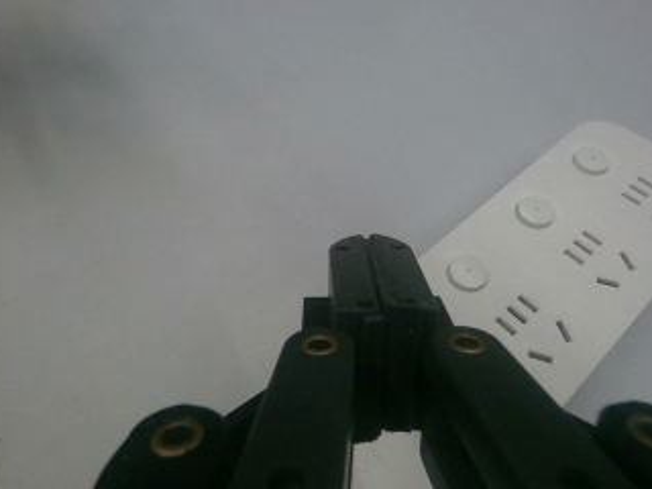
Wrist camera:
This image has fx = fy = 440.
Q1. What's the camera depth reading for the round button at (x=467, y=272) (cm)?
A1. 16.1 cm

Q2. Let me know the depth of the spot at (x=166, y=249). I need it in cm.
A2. 20.9 cm

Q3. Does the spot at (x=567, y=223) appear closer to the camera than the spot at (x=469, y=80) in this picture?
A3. yes

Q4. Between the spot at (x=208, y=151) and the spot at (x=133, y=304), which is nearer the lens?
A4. the spot at (x=133, y=304)

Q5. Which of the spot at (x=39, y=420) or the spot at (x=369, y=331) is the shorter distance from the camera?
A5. the spot at (x=369, y=331)

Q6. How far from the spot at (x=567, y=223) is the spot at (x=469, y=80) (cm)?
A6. 13.5 cm

